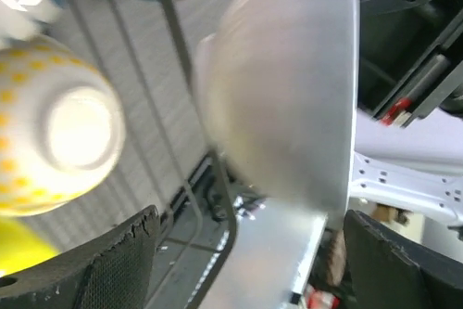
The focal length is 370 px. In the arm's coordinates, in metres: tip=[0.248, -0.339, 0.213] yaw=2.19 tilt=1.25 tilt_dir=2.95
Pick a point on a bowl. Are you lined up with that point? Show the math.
Bowl: at (44, 119)
Where the gripper would land, going straight down: (44, 182)
Error right in the picture ~ -0.001 m
Error up in the picture ~ 0.035 m
Picture right, in the arm's axes = (cos(yaw), sin(yaw)) = (cos(2.19), sin(2.19)) = (-0.580, 0.814)
Picture up, in the arm's axes = (-sin(yaw), cos(yaw)) = (-0.814, -0.580)
Move = error right * picture right + error up * picture up = -0.001 * (-0.580, 0.814) + 0.035 * (-0.814, -0.580) = (-0.028, -0.021) m
Target = tip + move = (0.248, -0.339) + (-0.028, -0.021) = (0.220, -0.360) m
Length of the move = sqrt((-0.028)**2 + (-0.021)**2) = 0.035 m
Lined up (within 0.02 m)? 0.035 >= 0.02, so no
